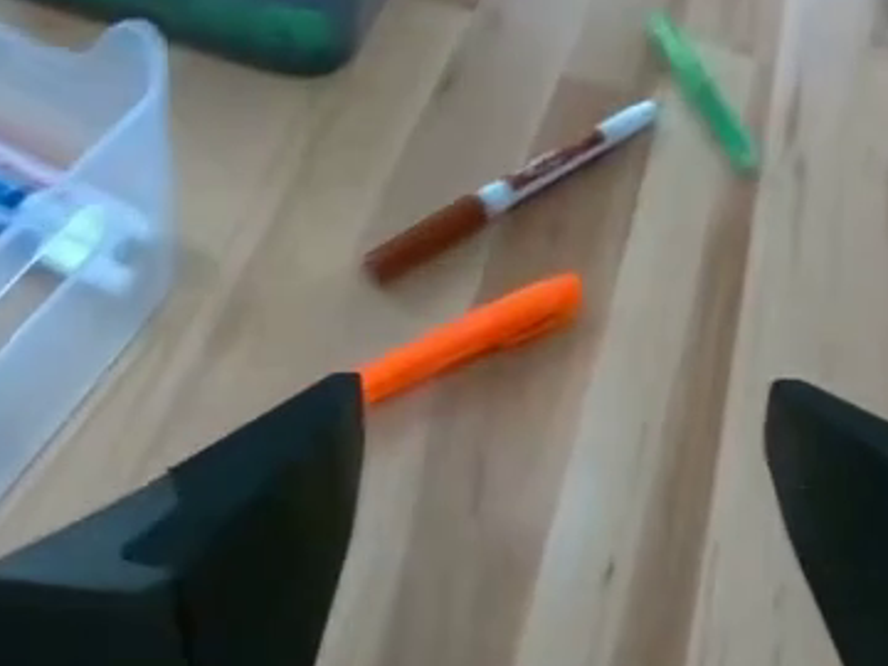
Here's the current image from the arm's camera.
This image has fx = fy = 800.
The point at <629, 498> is 0.0in above the table.
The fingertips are 4.8in off the table.
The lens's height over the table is 8.7in.
